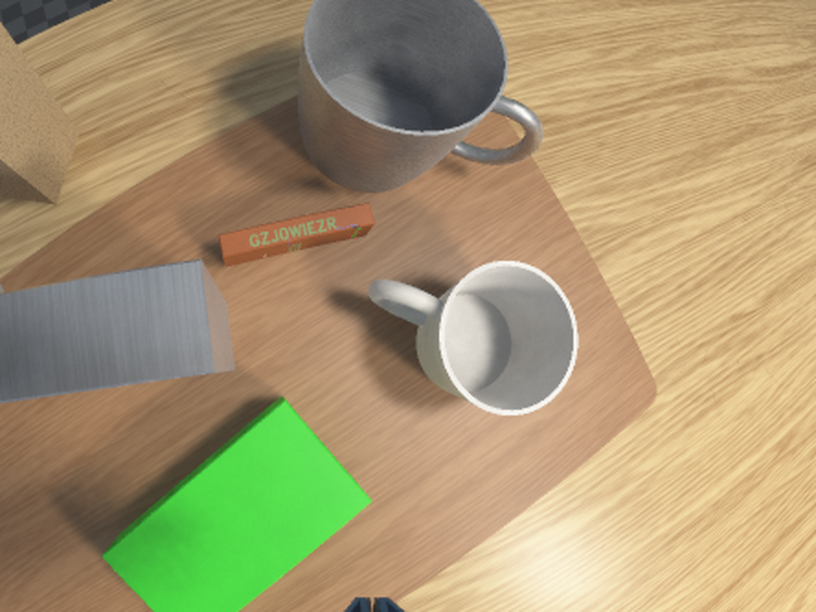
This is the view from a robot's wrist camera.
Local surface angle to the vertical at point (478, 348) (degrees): 90
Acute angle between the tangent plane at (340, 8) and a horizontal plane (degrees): 89
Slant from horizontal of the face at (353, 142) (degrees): 89
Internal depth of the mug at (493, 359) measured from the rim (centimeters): 6.3
